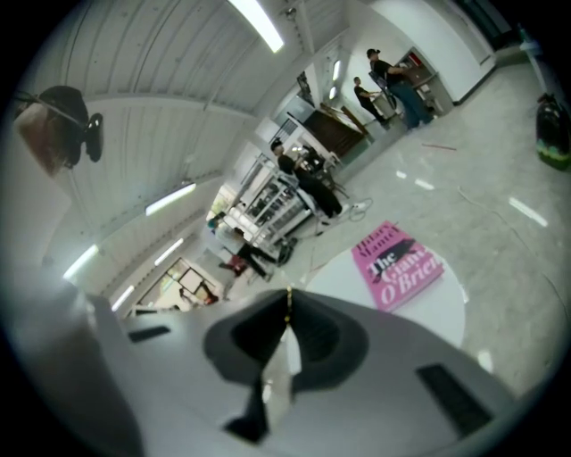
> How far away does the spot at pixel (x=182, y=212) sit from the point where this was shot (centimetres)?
About 344.3 cm
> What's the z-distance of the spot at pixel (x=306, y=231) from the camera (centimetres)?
About 285.4 cm
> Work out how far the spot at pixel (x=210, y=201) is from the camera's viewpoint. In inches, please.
About 170.3 in
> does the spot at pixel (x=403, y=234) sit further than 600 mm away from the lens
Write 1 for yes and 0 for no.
0
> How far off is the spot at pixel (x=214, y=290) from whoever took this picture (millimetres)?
About 5048 mm
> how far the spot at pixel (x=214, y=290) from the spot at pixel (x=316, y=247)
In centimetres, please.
About 539.7 cm
